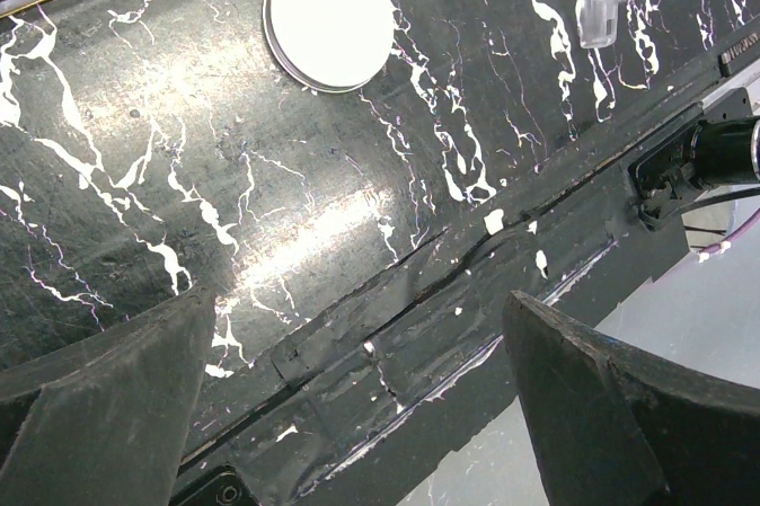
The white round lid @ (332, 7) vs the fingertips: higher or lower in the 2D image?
Higher.
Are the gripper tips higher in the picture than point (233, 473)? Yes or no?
Yes.
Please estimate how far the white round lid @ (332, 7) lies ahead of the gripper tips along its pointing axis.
Approximately 21.8 centimeters.
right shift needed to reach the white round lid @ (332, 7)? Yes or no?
No.
